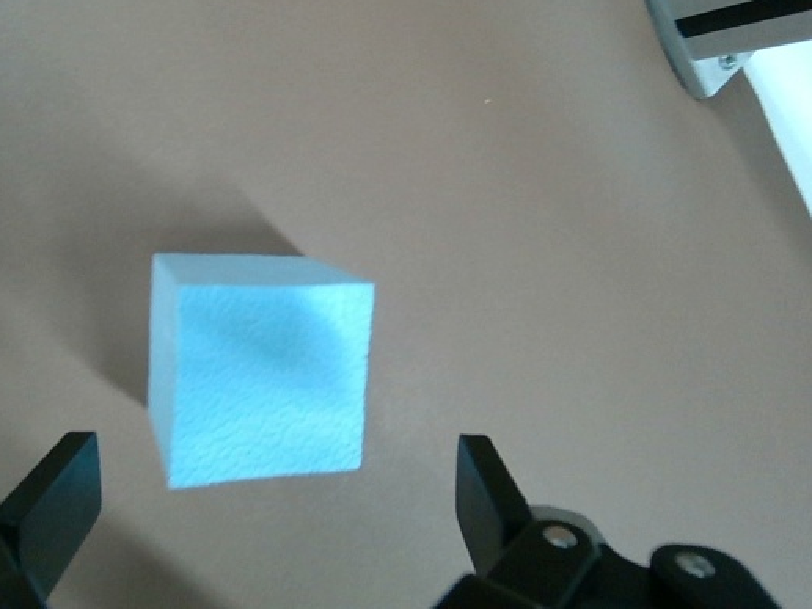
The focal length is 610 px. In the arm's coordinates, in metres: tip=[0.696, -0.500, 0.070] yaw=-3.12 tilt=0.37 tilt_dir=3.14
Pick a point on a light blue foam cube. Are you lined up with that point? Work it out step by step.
Light blue foam cube: pixel (261, 364)
Spot straight below the gripper: (262, 447)
Offset right in the picture: about 0.000 m
Offset up in the picture: about 0.025 m
Picture right, in the arm's axes = (cos(yaw), sin(yaw)) = (cos(-3.12), sin(-3.12)) = (-1.000, -0.022)
Picture up, in the arm's axes = (-sin(yaw), cos(yaw)) = (0.022, -1.000)
Move = offset right * picture right + offset up * picture up = 0.000 * (-1.000, -0.022) + 0.025 * (0.022, -1.000) = (0.001, -0.025) m
New position = tip + move = (0.696, -0.500) + (0.001, -0.025) = (0.697, -0.525) m
Distance to move = sqrt(0.001^2 + (-0.025)^2) = 0.025 m
Lined up (within 0.02 m)? 0.025 >= 0.02, so no
